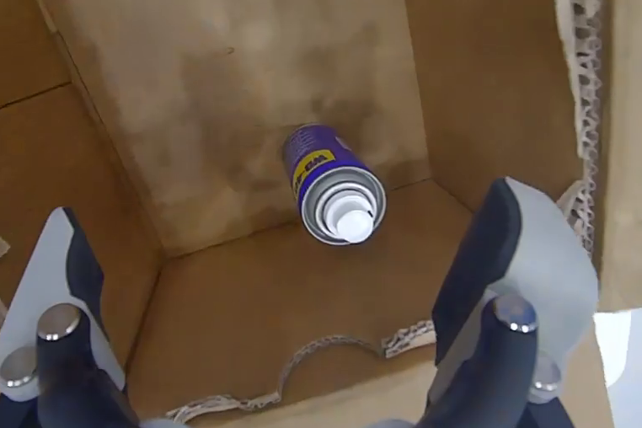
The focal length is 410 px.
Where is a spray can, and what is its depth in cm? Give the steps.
Position in the image: (339, 195)
Edge pixels: (299, 213), (358, 159)
Span in the image = √((358 − 299)² + (213 − 159)²) = 80 px
Real span ≈ 4.0 cm
Depth = focal length × real span / span in the image = 410 × 4.0 / 80 = 20.5 cm
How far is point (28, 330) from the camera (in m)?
0.084
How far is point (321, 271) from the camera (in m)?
0.241
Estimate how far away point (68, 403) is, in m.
0.066
